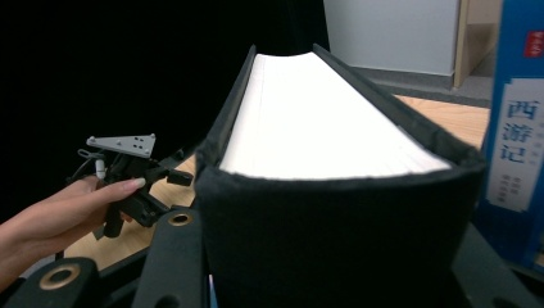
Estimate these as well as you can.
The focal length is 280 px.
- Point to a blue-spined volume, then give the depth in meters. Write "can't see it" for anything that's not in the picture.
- (520, 143), 0.14 m
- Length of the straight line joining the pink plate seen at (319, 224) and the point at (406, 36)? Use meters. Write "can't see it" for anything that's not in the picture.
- can't see it
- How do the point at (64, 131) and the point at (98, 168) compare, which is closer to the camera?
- The point at (98, 168)
